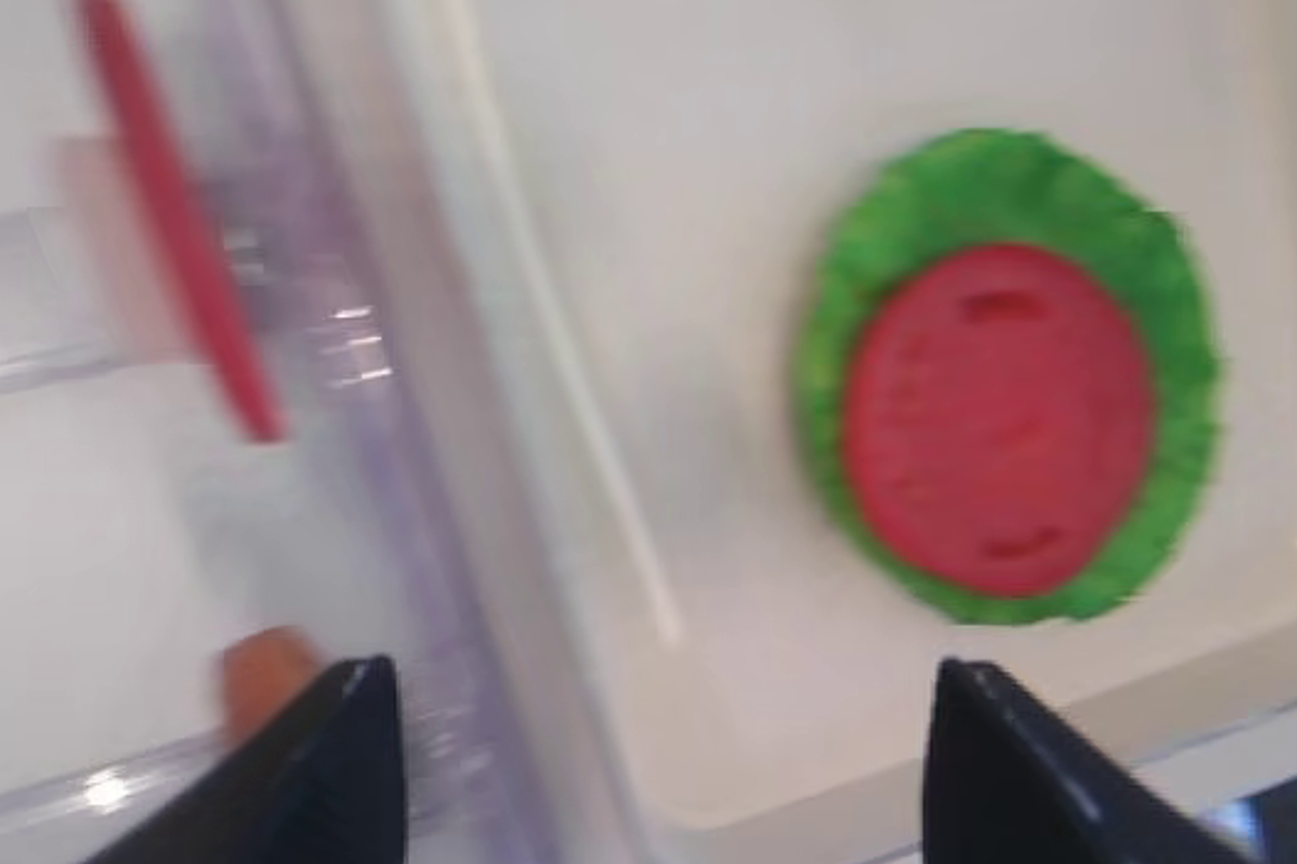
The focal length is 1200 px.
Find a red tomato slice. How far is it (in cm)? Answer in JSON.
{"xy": [997, 395], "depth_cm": 29.3}
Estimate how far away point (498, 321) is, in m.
0.274
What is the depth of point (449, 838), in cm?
28.2
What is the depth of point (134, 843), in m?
0.082
